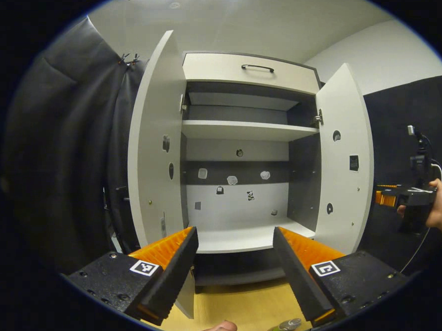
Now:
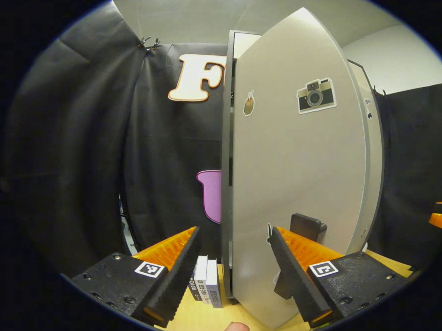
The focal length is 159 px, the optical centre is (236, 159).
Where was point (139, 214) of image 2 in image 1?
[120, 211]
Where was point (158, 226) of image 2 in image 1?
hidden
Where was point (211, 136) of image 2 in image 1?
hidden
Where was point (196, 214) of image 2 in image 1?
hidden
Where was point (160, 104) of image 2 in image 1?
hidden
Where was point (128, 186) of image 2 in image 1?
[111, 187]
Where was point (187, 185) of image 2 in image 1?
hidden
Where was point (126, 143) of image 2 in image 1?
[109, 150]
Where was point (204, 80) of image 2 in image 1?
hidden
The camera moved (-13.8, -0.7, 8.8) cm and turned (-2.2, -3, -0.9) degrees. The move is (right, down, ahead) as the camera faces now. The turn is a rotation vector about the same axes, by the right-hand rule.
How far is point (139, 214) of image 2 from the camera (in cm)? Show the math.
Same point in image 1: (120, 211)
Lens distortion: too large to triangulate
Depth ≈ 56.6 cm
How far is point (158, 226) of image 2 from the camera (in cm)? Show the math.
Same point in image 1: hidden, so can't triangulate
Depth ≈ 60.9 cm
